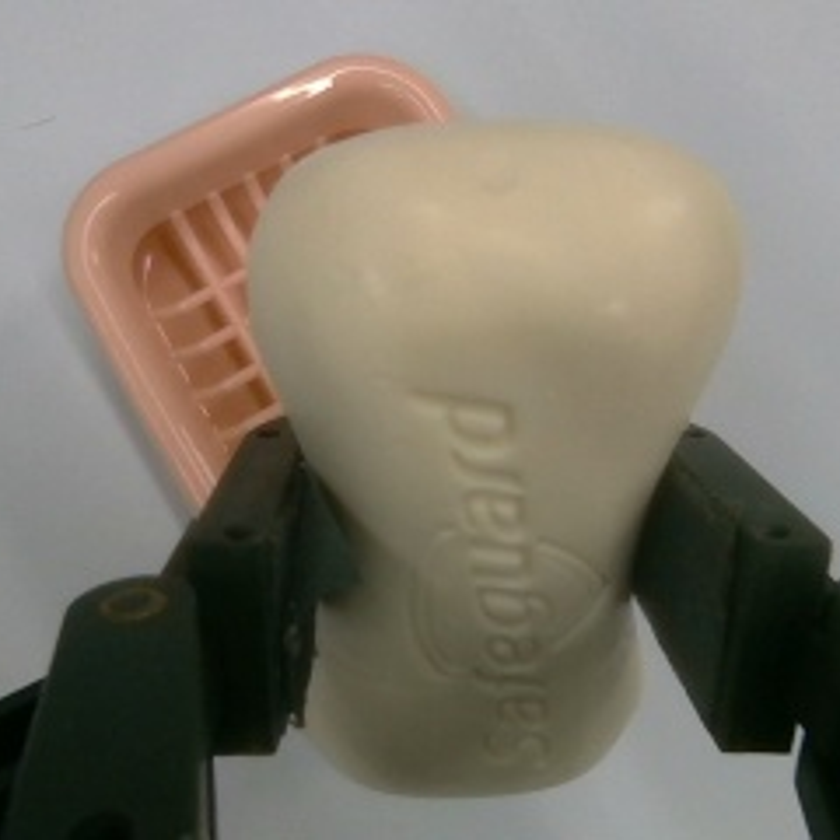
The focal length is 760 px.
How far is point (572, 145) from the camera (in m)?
0.080
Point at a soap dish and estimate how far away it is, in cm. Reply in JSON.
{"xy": [162, 218], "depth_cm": 15.8}
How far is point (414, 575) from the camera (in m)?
0.087
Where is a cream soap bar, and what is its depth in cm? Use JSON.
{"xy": [495, 264], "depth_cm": 7.4}
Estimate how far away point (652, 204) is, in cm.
7.6
